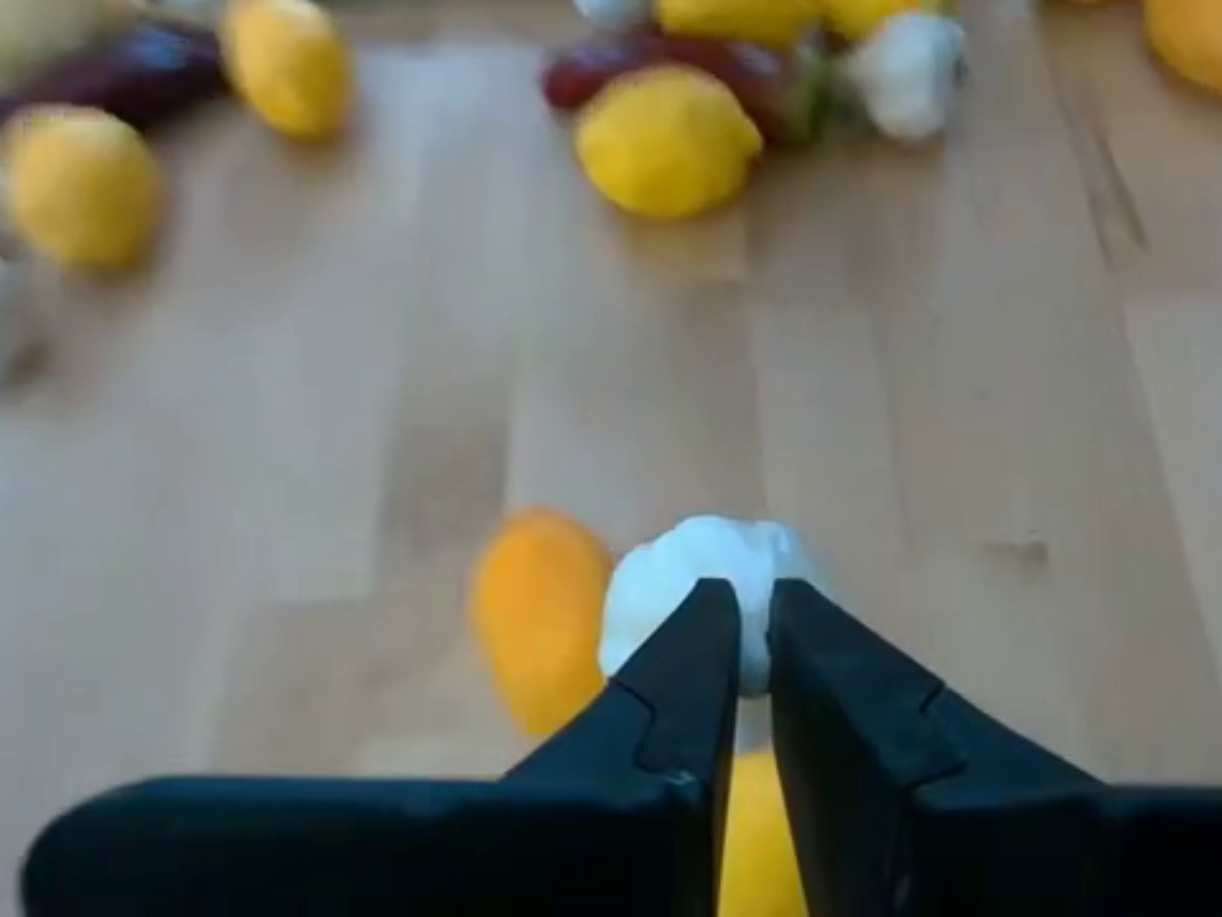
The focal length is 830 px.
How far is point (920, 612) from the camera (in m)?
0.276
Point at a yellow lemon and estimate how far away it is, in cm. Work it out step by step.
Pixel: (665, 138)
Opposite edges: (601, 190), (733, 94)
Size in pixels = √((733 − 601)² + (190 − 94)²) = 163 px
Actual size ≈ 6.2 cm
Distance from the camera = focal length × actual size ÷ size in pixels = 830 × 6.2 ÷ 163 = 31.6 cm
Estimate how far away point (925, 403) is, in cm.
30.5
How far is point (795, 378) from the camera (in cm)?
31.3
